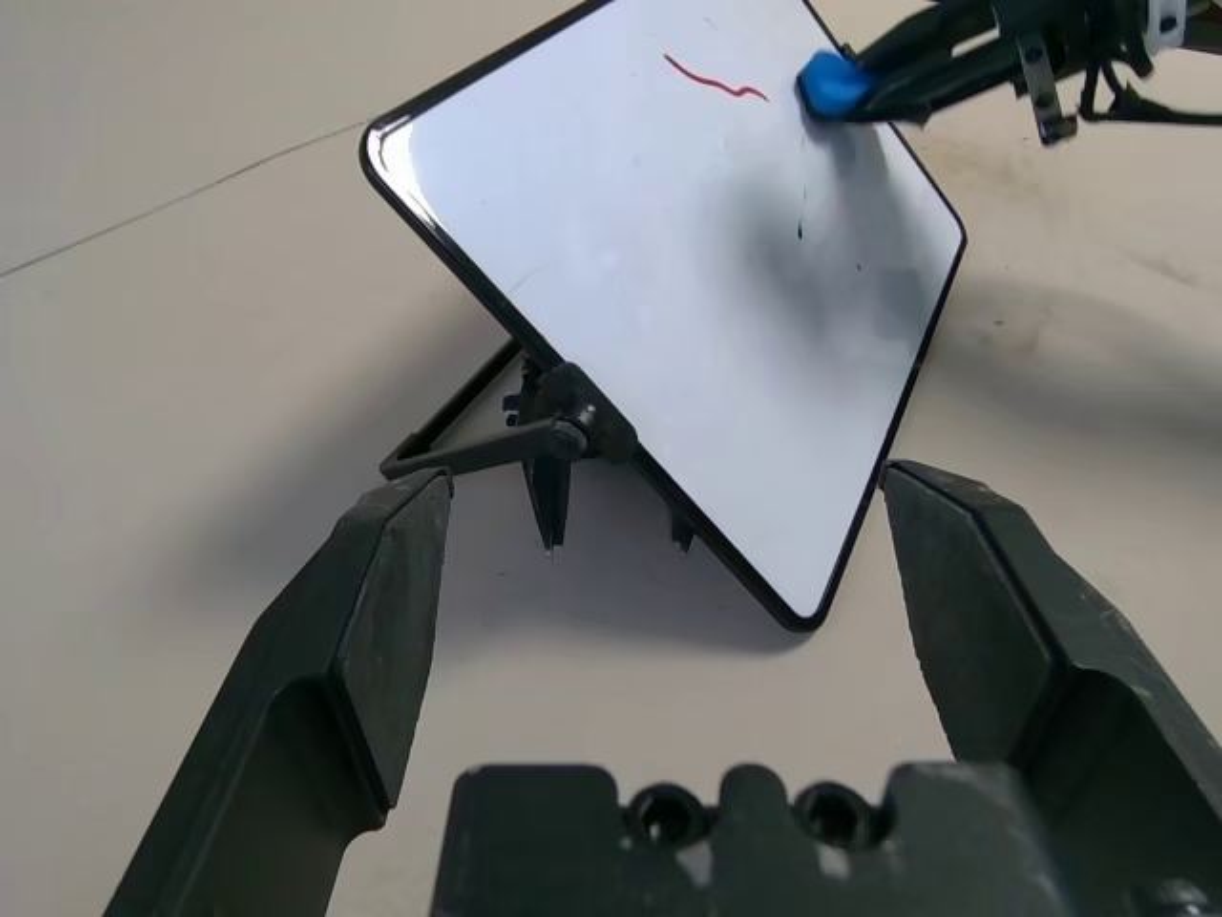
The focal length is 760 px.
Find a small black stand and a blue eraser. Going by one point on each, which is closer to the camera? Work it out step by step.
Small black stand: pixel (562, 421), depth ≈ 21.3 cm
Blue eraser: pixel (833, 85), depth ≈ 33.5 cm
Depths: 21.3 < 33.5
Closer to the camera: small black stand
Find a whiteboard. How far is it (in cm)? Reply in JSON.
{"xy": [739, 262], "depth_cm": 27.8}
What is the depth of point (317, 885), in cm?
8.2
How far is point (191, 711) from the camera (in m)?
0.218
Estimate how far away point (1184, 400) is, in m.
0.335
